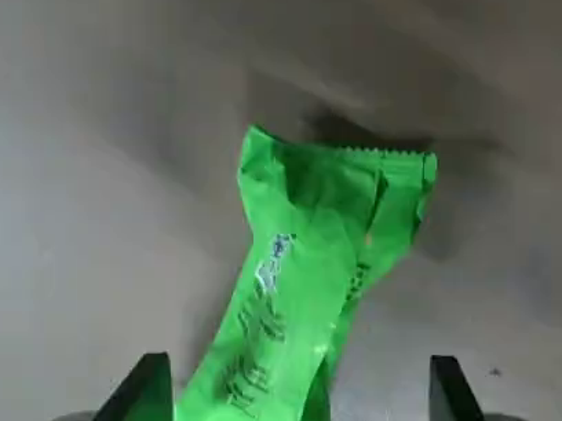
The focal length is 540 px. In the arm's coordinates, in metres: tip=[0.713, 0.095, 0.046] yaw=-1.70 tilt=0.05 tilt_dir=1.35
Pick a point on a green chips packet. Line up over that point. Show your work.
Green chips packet: at (335, 213)
Spot straight below the gripper: (303, 367)
Gap right in the image ≈ 0.010 m
Gap up in the image ≈ 0.046 m
Image right, in the arm's axes = (cos(yaw), sin(yaw)) = (cos(-1.70), sin(-1.70)) = (-0.129, -0.992)
Image up, in the arm's axes = (-sin(yaw), cos(yaw)) = (0.992, -0.129)
Move = gap right * image right + gap up * image up = 0.010 * (-0.129, -0.992) + 0.046 * (0.992, -0.129) = (0.044, -0.016) m
Goal = tip + move = (0.713, 0.095) + (0.044, -0.016) = (0.757, 0.079) m
Distance to move = sqrt(0.044^2 + (-0.016)^2) = 0.047 m
Lined up already (within 0.02 m)? 0.047 >= 0.02, so no
